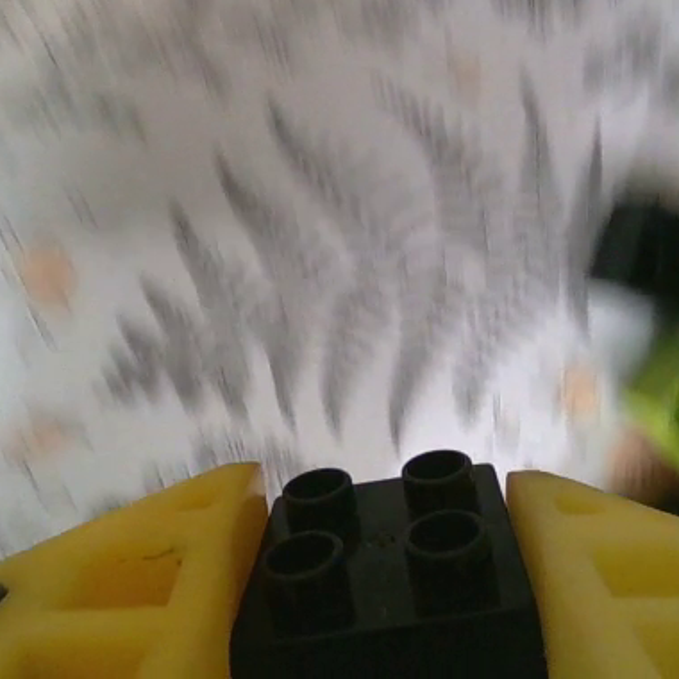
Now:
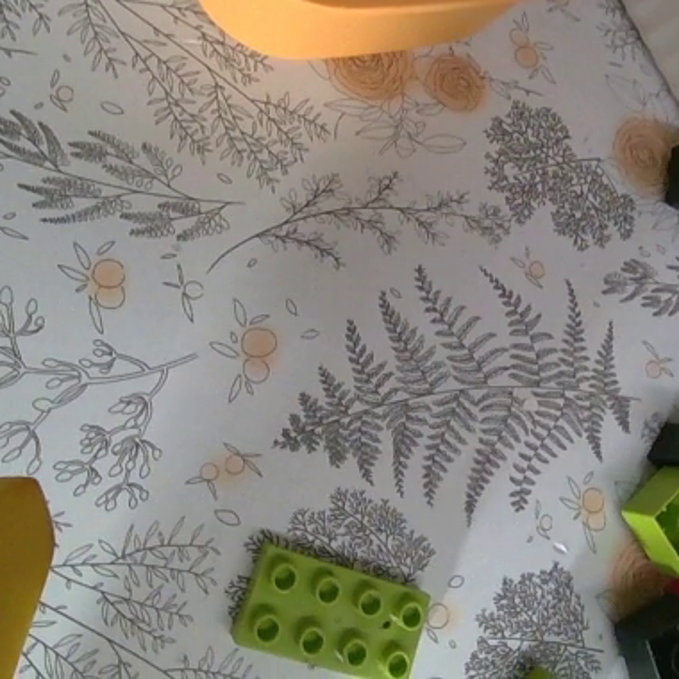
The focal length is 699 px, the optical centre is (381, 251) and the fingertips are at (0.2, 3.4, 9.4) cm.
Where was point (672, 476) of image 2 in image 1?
out of view
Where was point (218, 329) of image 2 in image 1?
out of view
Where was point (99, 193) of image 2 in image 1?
out of view
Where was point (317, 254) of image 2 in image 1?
[106, 123]
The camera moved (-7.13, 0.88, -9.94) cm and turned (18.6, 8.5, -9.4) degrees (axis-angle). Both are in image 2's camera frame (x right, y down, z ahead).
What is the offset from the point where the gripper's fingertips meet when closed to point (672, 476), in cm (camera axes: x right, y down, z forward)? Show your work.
Match in image 1: out of view, so can't triangulate
Depth ≈ 28.9 cm
Right of the camera ≈ 12.2 cm
Down from the camera ≈ 9.4 cm
Offset = (right, down, depth) - fingertips = (12.2, 9.4, 28.9) - (0.2, 3.4, 9.4) = (12.0, 6.0, 19.5) cm
Is that point where the fingertips would close? no
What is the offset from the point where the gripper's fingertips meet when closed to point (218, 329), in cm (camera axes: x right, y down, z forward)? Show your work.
Match in image 1: out of view, so can't triangulate
Depth ≈ 25.1 cm
Right of the camera = (x - centre x) · depth / focal length = (218 - 381) · 25.1 / 699 = -5.9 cm
Down from the camera = (y - centre y) · depth / focal length = (329 - 251) · 25.1 / 699 = 2.8 cm
Offset = (right, down, depth) - fingertips = (-5.9, 2.8, 25.1) - (0.2, 3.4, 9.4) = (-6.1, -0.6, 15.7) cm
Is that point where the fingertips would close? no
